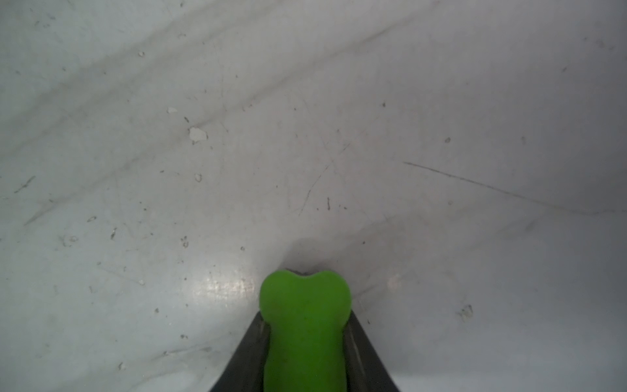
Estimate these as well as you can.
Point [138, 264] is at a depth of eleven centimetres.
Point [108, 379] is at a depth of eleven centimetres.
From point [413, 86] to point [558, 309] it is eleven centimetres.
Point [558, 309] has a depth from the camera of ten centimetres.
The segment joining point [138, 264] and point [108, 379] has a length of six centimetres.
